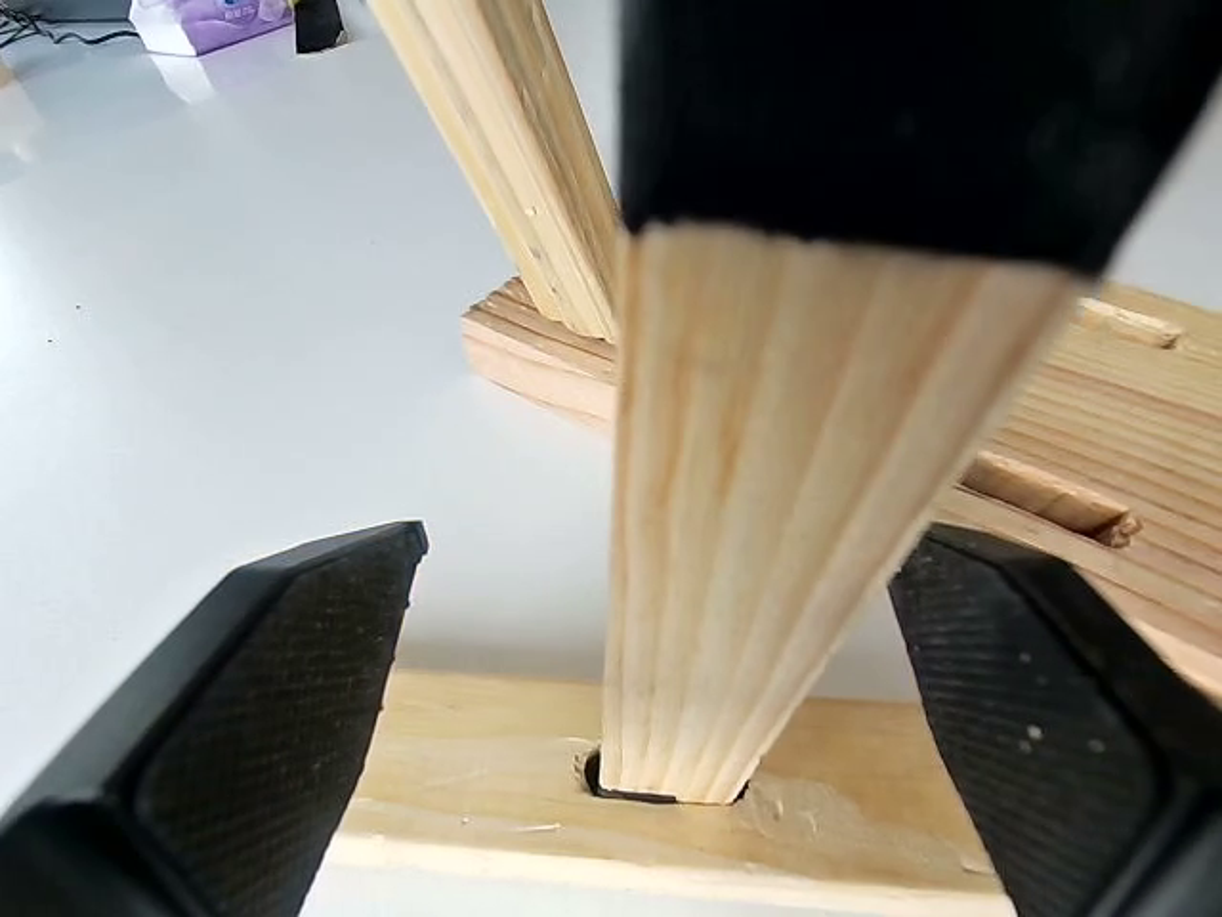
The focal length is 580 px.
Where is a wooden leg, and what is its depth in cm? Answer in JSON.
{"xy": [482, 58], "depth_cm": 12.1}
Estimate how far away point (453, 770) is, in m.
0.103
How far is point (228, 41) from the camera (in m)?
0.569
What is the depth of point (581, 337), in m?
0.195
